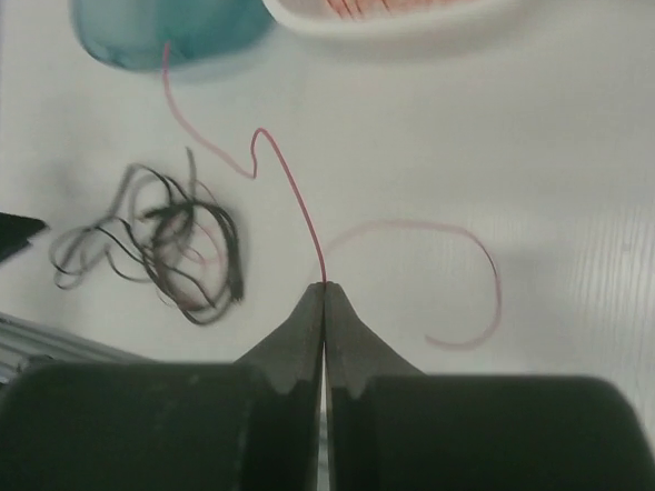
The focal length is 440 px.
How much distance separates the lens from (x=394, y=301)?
389 millimetres

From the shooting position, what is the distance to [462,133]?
1.187 feet

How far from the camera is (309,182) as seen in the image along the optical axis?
16.91 inches

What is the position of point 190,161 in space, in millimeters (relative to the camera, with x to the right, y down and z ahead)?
(-160, -98, 504)

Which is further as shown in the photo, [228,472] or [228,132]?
[228,132]

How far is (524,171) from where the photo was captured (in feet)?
1.114

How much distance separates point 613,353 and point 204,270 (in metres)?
0.395

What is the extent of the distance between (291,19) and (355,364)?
0.327 m

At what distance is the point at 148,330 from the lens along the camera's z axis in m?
0.535

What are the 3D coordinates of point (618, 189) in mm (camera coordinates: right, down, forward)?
(210, -40, 310)

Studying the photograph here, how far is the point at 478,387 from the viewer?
0.108ft

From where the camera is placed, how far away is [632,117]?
307 millimetres

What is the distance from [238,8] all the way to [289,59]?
0.225 feet

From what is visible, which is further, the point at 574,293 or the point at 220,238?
the point at 220,238

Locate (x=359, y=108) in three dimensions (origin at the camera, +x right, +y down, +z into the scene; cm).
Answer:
(3.0, -12.8, 40.5)

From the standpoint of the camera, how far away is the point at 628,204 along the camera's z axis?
12.11 inches

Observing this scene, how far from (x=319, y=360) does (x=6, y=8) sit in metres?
0.900

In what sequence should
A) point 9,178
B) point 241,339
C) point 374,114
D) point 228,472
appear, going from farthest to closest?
point 9,178, point 241,339, point 374,114, point 228,472

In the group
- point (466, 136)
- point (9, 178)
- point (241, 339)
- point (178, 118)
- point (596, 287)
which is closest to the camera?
point (596, 287)

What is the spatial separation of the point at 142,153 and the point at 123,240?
0.114 metres

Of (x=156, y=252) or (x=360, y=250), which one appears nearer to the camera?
(x=360, y=250)

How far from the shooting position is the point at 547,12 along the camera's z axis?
332mm

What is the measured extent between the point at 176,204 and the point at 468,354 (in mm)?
351
